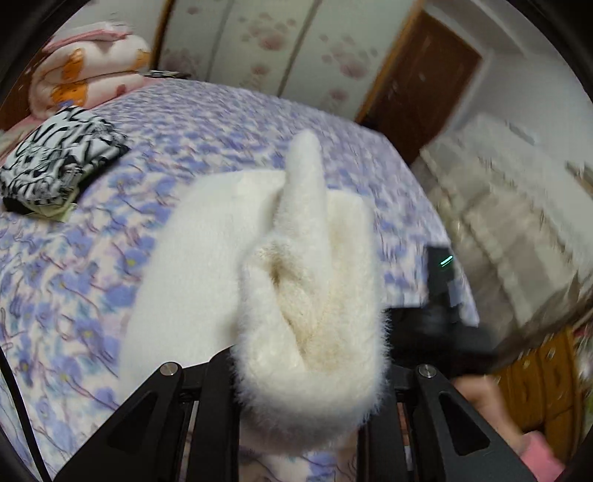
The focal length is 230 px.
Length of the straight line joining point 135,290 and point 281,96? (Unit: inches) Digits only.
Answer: 78.7
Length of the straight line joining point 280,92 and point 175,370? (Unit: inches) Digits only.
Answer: 83.6
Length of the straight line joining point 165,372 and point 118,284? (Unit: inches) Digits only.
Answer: 9.9
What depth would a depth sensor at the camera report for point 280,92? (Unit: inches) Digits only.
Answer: 64.4
